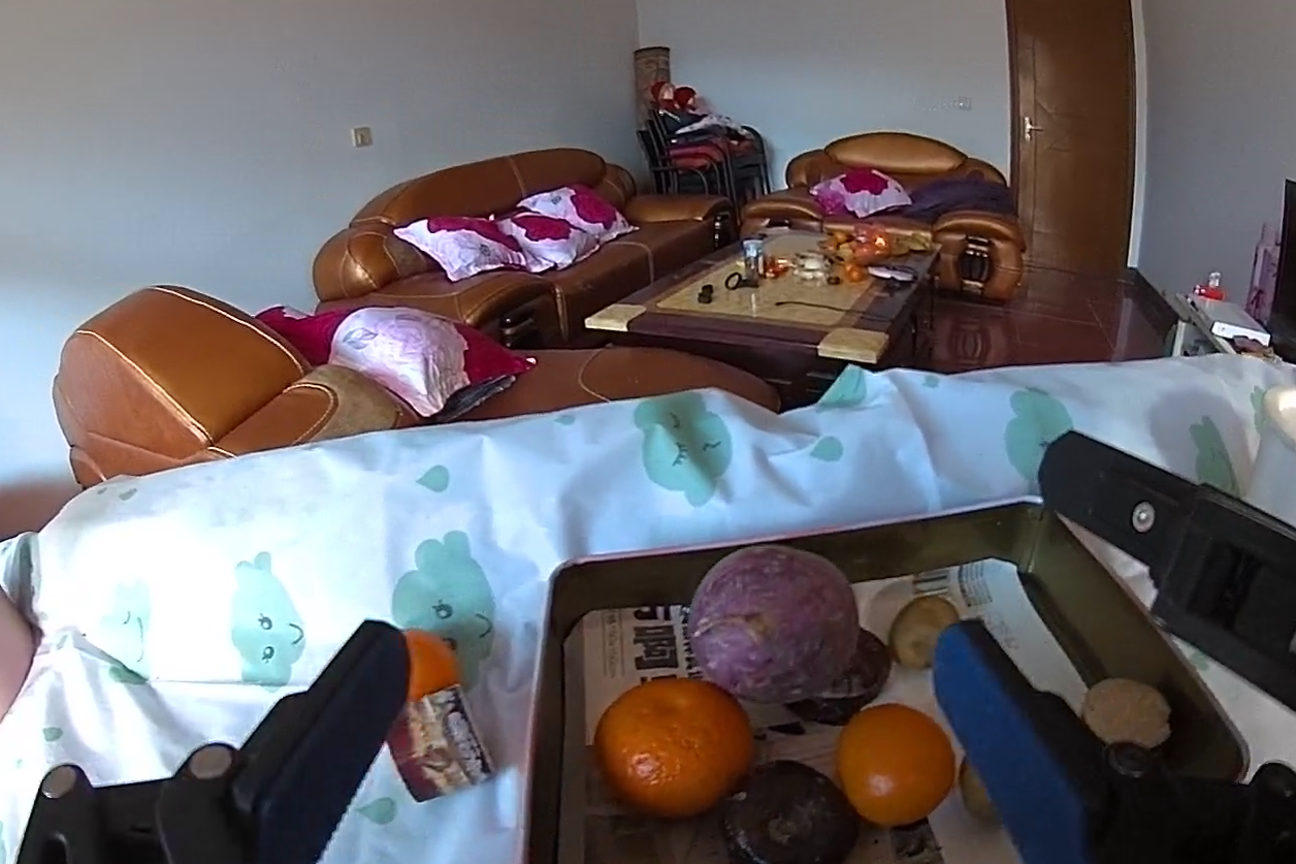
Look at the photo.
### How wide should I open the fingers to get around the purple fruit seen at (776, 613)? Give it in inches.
My estimate is 2.1 inches.

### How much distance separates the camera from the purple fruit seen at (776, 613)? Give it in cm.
I'd estimate 17.9 centimeters.

